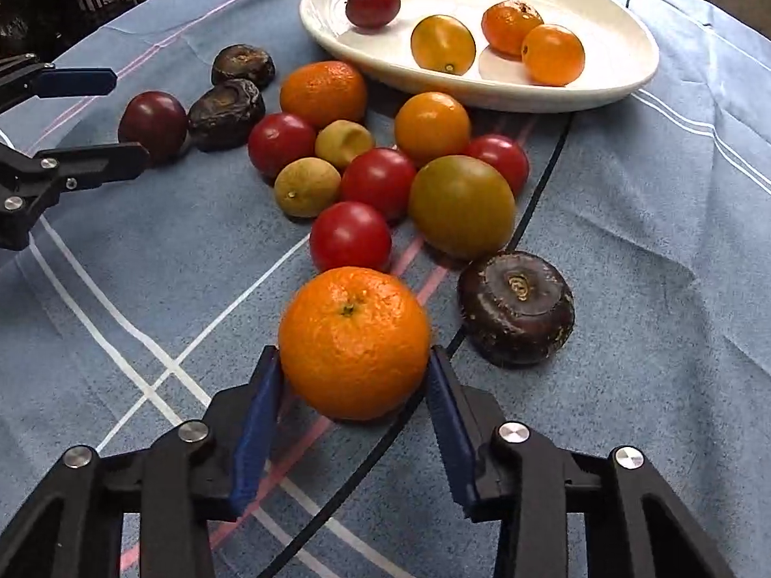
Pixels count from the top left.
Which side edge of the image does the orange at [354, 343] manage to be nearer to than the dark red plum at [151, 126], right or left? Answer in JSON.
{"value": "right"}
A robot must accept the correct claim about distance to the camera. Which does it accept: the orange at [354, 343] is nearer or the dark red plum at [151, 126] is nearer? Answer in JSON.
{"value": "the orange is nearer"}
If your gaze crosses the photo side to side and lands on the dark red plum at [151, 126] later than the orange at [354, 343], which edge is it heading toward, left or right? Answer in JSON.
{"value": "left"}
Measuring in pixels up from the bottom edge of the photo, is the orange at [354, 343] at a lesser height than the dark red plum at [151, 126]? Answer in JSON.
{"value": "yes"}
